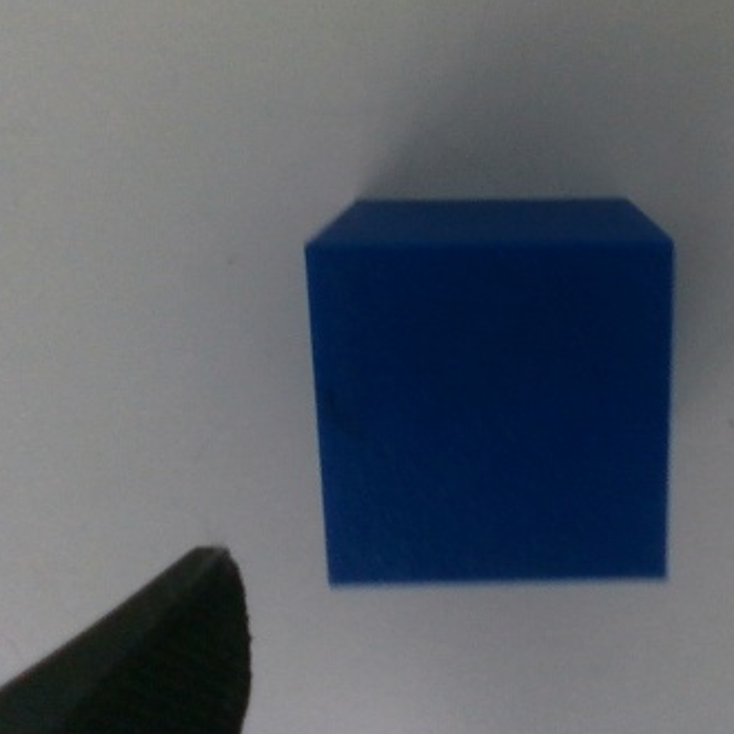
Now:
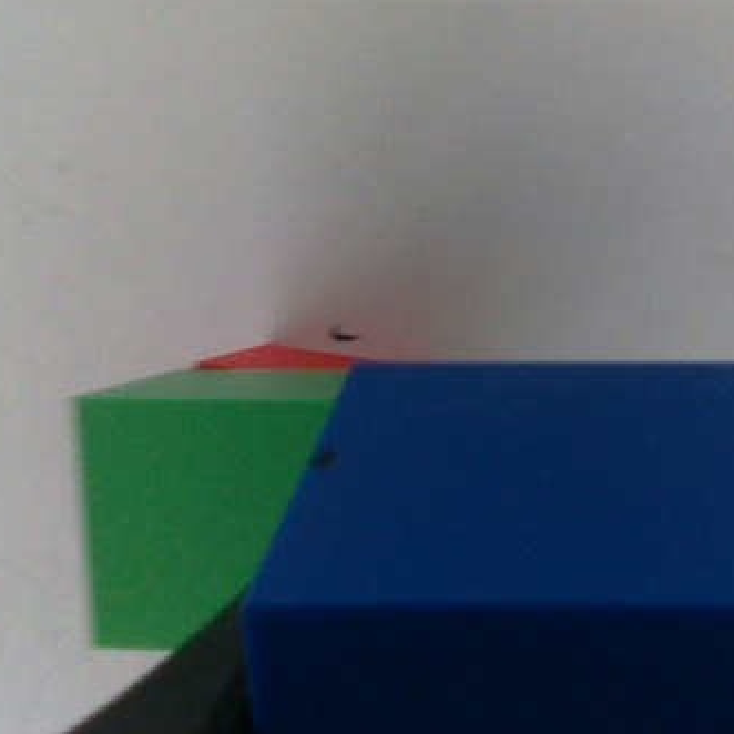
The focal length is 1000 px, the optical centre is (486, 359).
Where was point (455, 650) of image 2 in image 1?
moved
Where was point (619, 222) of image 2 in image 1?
out of view
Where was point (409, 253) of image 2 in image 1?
out of view
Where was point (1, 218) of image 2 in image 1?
out of view
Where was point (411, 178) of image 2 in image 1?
out of view
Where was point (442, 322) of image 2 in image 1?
out of view
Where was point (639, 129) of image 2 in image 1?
out of view
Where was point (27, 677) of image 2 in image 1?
out of view
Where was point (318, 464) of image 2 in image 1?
on the gripper
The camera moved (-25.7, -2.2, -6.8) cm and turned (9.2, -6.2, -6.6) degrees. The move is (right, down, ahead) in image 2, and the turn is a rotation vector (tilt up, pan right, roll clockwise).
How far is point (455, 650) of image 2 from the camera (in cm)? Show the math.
Match in image 1: it moved, so can't triangulate
Depth ≈ 7.6 cm
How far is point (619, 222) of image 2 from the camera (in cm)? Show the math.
Match in image 1: out of view, so can't triangulate
Depth ≈ 27.0 cm
